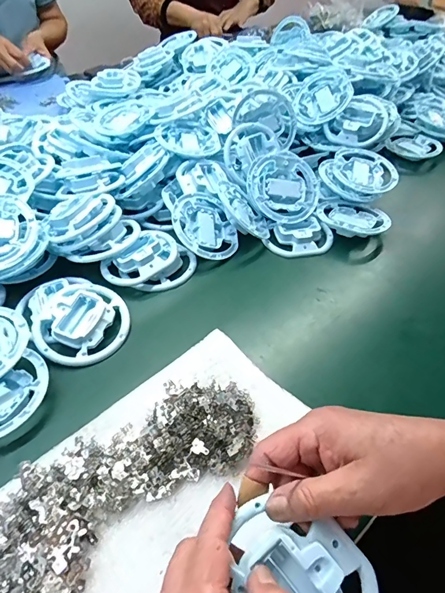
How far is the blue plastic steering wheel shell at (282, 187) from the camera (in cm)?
57.0
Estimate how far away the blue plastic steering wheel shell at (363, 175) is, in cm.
60.4
